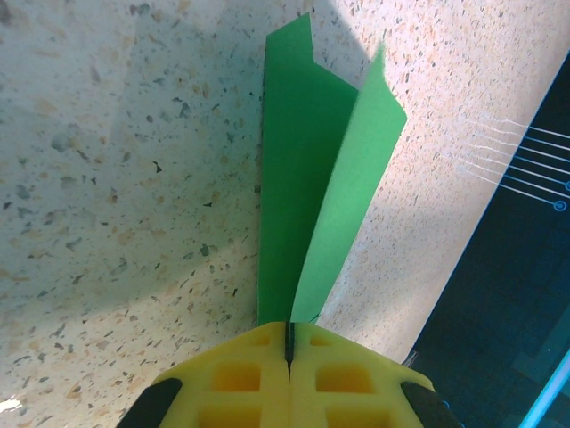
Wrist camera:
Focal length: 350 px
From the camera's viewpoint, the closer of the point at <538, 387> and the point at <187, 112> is the point at <187, 112>.
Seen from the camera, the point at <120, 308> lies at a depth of 9.5 centimeters.
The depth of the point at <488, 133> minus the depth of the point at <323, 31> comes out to 23.6 centimeters.
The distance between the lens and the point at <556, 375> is 57.5 centimeters.
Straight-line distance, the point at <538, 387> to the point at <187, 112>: 75.7 centimeters.
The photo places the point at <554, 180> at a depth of 58.9 centimeters.
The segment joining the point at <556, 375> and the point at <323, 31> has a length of 72.1 centimeters.
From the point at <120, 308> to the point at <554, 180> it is 71.3 centimeters.
